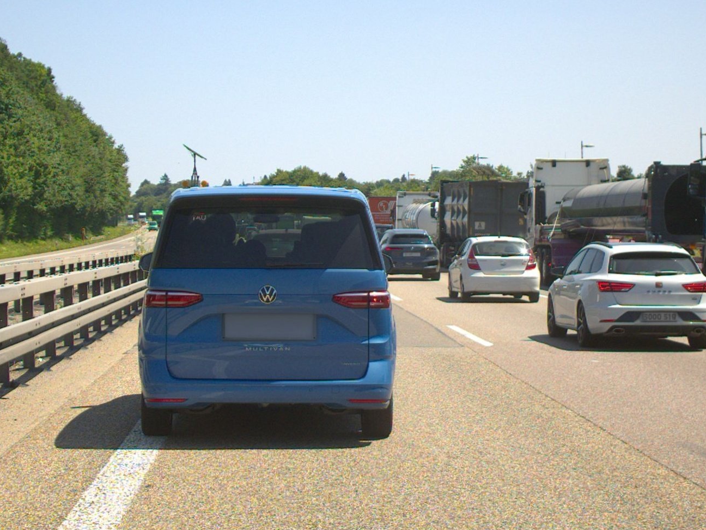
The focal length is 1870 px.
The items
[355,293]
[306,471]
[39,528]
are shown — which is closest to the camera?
[39,528]

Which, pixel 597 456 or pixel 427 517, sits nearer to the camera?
pixel 427 517

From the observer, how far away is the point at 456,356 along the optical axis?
23.4 meters

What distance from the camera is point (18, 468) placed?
39.7ft

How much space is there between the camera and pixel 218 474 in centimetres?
1184

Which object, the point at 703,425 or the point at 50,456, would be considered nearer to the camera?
the point at 50,456

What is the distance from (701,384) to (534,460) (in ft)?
23.0

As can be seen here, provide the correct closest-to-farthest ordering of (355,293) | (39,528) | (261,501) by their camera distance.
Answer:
(39,528) < (261,501) < (355,293)

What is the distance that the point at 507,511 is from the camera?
10457 mm

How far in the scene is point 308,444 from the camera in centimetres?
1360

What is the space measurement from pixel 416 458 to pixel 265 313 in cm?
144

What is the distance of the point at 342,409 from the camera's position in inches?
509

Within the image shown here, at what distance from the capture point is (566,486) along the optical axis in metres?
11.5

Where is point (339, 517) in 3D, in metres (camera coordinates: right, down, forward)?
(-0.07, 1.35, 10.06)

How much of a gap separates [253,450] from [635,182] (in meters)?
36.0

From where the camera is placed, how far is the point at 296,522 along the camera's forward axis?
32.8 ft

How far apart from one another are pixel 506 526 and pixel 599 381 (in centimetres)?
975

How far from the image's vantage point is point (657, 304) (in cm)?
2419

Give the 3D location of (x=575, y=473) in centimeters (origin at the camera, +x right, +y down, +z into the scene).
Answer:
(143, 134, 1210)

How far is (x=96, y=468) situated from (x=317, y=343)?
1829 millimetres

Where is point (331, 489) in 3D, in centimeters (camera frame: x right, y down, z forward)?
(-13, 135, 1126)

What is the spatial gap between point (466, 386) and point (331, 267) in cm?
607

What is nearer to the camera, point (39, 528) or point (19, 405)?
point (39, 528)
